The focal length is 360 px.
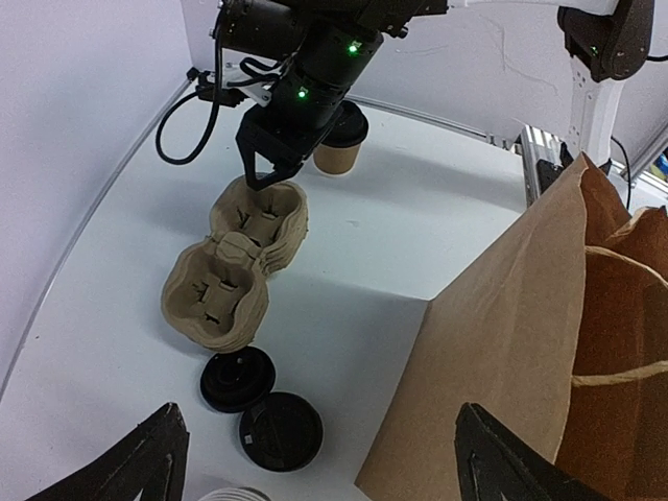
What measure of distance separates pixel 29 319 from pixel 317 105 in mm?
520

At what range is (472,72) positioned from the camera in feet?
1.883

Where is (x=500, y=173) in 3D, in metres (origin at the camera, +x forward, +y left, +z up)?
(0.598, -0.329, 0.132)

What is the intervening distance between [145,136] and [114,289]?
31.5 centimetres

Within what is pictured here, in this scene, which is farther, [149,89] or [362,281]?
[149,89]

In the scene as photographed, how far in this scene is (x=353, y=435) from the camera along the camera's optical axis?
0.373 metres

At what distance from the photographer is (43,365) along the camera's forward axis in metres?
0.372

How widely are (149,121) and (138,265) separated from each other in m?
0.327

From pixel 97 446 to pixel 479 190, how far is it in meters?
0.697

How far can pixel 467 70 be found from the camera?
57.4 centimetres

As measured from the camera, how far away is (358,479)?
0.340 meters

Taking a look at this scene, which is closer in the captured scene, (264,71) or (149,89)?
(264,71)

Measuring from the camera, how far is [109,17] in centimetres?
40.7

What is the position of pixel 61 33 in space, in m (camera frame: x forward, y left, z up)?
(0.333, 0.361, 0.289)

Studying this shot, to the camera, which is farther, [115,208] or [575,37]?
[115,208]

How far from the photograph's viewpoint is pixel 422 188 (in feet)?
1.847

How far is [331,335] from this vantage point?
0.434 meters

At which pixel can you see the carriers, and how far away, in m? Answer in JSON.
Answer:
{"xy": [240, 261], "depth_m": 0.372}
